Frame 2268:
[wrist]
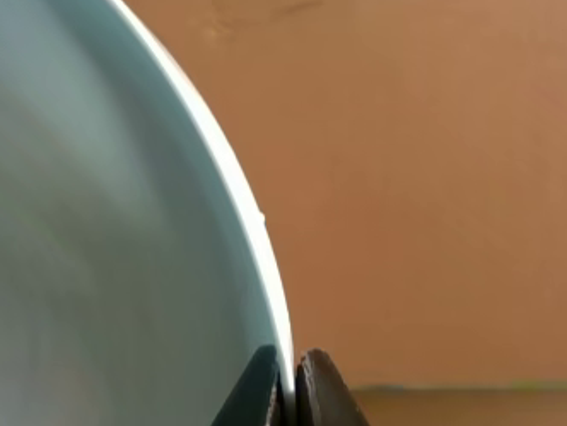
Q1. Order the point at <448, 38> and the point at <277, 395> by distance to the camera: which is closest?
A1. Between the point at <448, 38> and the point at <277, 395>, the one closer to the camera is the point at <277, 395>.

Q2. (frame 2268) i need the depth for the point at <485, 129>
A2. From the lens, the point at <485, 129> is about 0.487 m away.

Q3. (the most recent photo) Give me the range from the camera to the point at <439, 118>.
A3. Looking through the camera, the point at <439, 118> is about 0.486 m away.

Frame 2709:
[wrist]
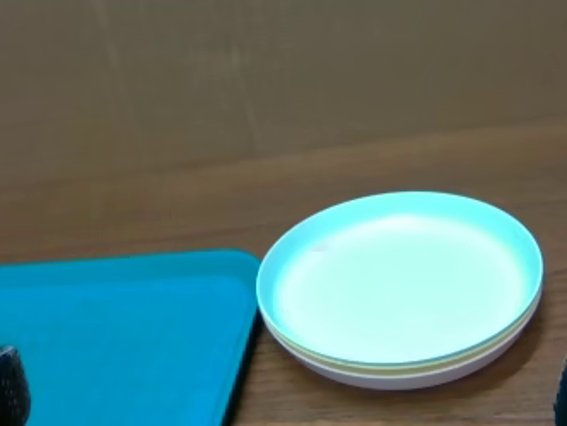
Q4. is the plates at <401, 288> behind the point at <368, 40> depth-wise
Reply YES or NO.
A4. NO

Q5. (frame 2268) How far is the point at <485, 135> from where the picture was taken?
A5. The camera's distance to the point at <485, 135> comes out to 0.491 m.

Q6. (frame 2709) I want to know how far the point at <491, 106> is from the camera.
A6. Relative to the camera, the point at <491, 106> sits at a depth of 0.578 m.

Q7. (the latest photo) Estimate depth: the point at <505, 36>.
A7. Seen from the camera, the point at <505, 36> lies at a depth of 0.540 m.

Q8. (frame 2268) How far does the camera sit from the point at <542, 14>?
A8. In camera coordinates, the point at <542, 14> has a depth of 0.408 m.

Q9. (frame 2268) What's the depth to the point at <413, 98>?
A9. The depth of the point at <413, 98> is 0.475 m.

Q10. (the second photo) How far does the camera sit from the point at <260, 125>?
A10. Looking through the camera, the point at <260, 125> is about 0.632 m away.

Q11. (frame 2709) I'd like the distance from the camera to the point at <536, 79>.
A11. Relative to the camera, the point at <536, 79> sits at a depth of 0.557 m.

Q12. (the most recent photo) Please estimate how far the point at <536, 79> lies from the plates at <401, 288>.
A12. distance from the point at <536, 79> to the plates at <401, 288> is roughly 0.316 m

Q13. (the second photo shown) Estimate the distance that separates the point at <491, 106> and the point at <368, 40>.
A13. The direct distance between the point at <491, 106> and the point at <368, 40> works out to 0.149 m.

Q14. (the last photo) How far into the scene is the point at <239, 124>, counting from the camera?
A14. From where the picture was taken, the point at <239, 124> is about 0.635 m away.

